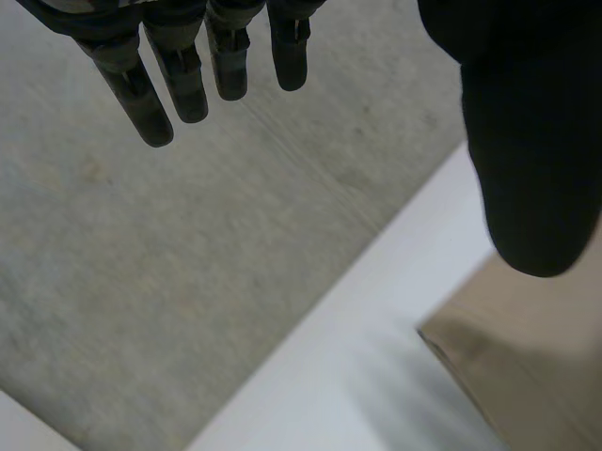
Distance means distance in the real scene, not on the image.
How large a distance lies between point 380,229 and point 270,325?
245 millimetres

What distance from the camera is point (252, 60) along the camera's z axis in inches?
23.21

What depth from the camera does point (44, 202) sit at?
0.525 meters

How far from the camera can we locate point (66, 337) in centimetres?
52.2

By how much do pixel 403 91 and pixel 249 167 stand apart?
310mm

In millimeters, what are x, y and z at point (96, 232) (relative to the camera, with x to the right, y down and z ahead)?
(-301, 6, 537)

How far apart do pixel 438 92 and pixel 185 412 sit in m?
0.689

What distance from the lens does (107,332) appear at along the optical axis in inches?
21.03

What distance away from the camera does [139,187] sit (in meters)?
0.550

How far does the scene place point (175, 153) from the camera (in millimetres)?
561

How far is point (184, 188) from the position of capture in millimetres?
563

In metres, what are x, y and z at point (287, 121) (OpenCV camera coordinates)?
(-0.024, -0.175, 0.603)

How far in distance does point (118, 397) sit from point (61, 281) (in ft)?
0.617

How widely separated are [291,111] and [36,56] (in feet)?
1.234

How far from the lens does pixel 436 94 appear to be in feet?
2.196

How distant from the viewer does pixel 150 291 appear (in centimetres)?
54.9

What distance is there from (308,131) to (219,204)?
190 mm

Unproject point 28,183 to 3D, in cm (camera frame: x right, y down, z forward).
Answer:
(-39.0, -6.4, 52.2)
